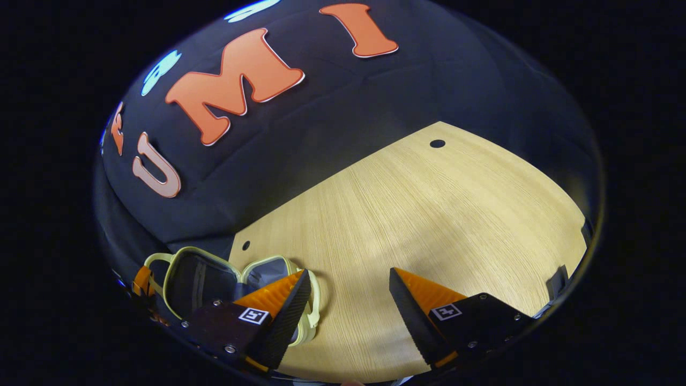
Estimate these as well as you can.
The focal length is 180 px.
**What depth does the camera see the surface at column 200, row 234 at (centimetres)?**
approx. 52.9 centimetres

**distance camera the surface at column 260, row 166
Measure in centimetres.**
approx. 46.8 centimetres

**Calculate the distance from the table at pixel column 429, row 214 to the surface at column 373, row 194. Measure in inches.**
approx. 6.4 inches

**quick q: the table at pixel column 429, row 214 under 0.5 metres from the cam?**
yes

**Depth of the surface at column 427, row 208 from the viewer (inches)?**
approx. 13.5 inches

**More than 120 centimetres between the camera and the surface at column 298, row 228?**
no

